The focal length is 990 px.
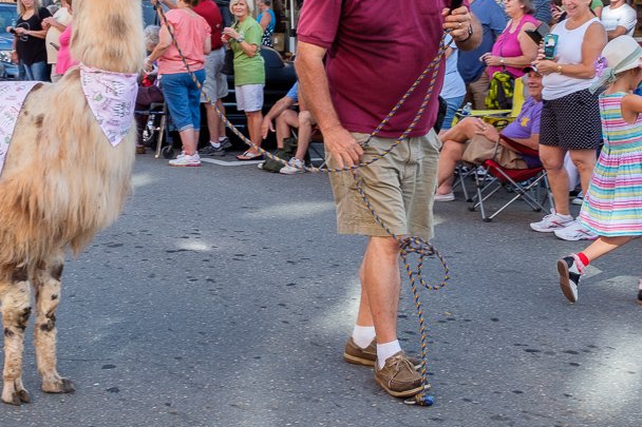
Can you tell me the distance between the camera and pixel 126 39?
157 inches

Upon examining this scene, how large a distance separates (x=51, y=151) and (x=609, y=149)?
10.9 ft

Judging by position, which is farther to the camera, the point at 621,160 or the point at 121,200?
the point at 621,160

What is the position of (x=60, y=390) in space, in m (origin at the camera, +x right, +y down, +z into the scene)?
(-1.13, 0.77, 4.32)

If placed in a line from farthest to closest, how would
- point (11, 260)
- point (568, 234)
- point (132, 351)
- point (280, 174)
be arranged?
point (280, 174) → point (568, 234) → point (132, 351) → point (11, 260)

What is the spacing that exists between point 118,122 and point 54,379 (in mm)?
1165

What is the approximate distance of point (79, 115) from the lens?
399 cm

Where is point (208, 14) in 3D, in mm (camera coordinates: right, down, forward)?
(-1364, -2422, 11867)

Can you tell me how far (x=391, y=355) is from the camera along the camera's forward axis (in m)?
4.30

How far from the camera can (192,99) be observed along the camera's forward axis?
36.5ft

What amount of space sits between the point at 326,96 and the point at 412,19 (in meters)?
0.49

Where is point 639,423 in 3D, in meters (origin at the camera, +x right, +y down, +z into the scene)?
(1.26, 0.83, 4.04)

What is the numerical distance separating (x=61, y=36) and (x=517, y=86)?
509 cm

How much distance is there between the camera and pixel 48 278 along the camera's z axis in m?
4.20

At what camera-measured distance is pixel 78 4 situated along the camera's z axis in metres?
4.00

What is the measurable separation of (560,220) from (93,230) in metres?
4.28

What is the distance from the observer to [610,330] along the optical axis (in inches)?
205

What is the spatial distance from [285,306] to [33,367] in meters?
1.51

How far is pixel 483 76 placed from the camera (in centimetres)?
975

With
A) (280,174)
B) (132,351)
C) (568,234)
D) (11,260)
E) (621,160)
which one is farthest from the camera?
(280,174)

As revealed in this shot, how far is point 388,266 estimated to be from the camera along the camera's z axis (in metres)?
4.31

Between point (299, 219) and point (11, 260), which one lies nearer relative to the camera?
point (11, 260)

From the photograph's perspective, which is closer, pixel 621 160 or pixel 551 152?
pixel 621 160
